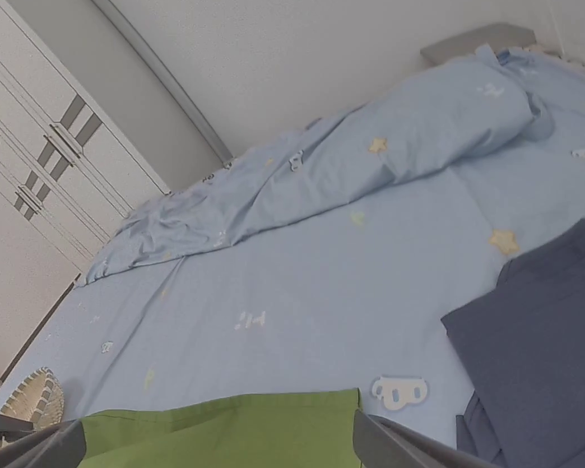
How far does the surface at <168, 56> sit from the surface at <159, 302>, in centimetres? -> 141.3 centimetres
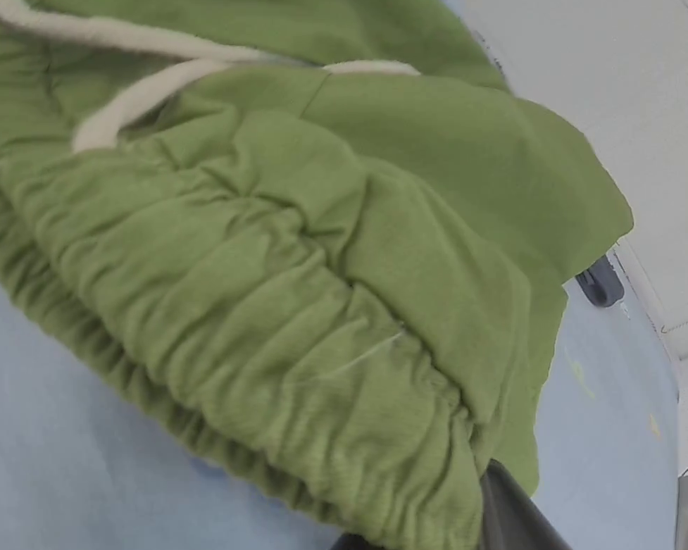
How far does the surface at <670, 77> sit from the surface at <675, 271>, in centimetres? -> 47.0 centimetres
